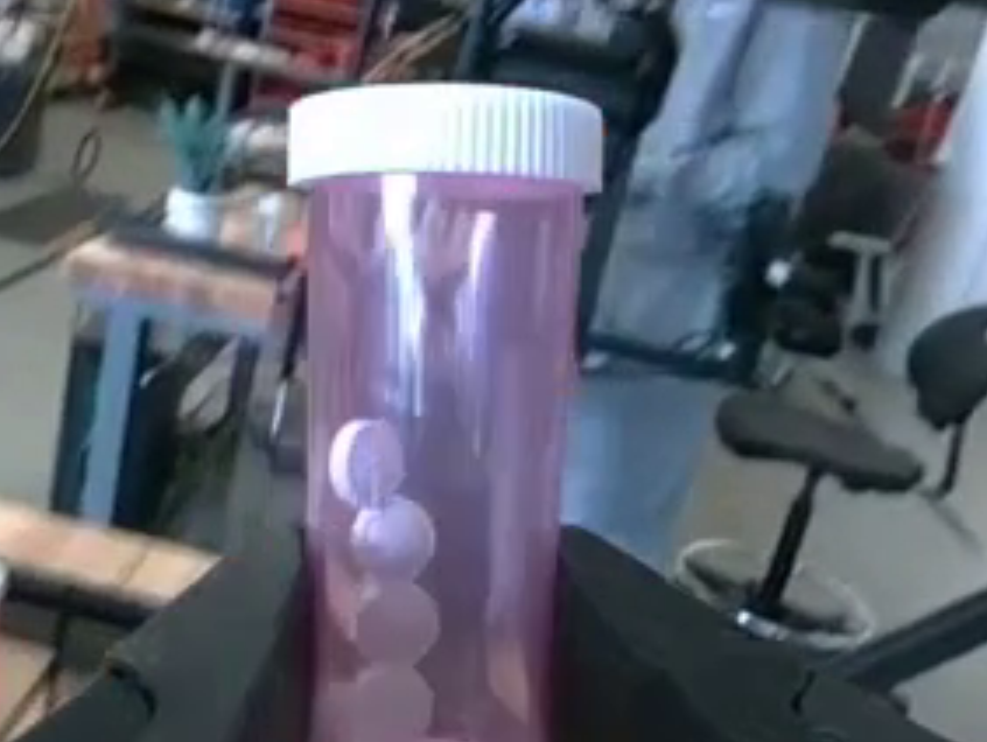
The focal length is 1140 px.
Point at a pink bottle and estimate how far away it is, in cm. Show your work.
Pixel: (449, 169)
Edge pixels: (309, 472), (558, 472)
Size in the image = 558 − 309 = 249 px
Actual size ≈ 2.2 cm
Depth = focal length × actual size / size in the image = 1140 × 2.2 / 249 = 10.1 cm
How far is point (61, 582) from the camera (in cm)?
75.5
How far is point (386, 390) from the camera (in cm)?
9.7
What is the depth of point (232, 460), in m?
2.933
